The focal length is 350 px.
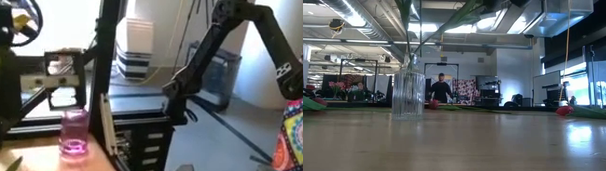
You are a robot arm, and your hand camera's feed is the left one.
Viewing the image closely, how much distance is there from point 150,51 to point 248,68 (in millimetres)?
1007

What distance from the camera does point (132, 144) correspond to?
971mm

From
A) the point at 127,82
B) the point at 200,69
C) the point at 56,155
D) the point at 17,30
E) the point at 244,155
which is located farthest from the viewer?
the point at 127,82

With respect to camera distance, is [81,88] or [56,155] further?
[56,155]

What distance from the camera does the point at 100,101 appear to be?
871mm

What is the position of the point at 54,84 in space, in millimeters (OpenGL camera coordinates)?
(-85, 0, -323)

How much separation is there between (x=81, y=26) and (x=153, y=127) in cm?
293.3

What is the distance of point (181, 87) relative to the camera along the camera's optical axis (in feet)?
3.24

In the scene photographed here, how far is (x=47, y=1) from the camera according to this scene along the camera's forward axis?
353.3 cm

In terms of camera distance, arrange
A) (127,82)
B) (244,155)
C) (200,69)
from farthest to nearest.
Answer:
(127,82)
(244,155)
(200,69)

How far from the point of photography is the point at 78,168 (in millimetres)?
772

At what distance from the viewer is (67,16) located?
3656 millimetres

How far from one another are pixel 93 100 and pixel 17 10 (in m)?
0.55

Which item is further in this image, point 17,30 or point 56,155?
point 56,155

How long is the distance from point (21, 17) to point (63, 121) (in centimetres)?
50.1

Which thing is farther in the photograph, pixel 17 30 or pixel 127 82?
pixel 127 82

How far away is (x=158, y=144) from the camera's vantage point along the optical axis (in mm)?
1016

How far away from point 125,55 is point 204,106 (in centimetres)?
90.8

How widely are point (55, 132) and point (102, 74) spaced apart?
0.607 feet

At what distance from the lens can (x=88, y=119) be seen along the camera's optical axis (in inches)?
35.09

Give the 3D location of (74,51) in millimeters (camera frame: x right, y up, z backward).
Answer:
(-72, 32, -353)

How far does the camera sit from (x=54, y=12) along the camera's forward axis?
3.59 metres

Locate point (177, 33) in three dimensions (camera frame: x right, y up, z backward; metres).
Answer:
(0.289, 0.540, -3.791)
